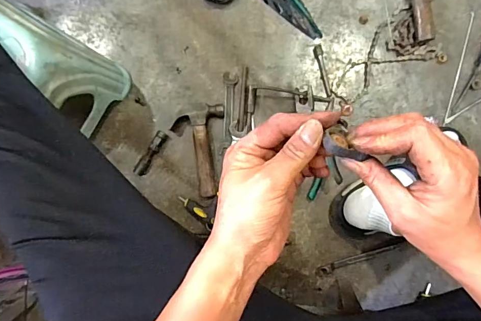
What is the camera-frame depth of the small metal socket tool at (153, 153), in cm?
75.7
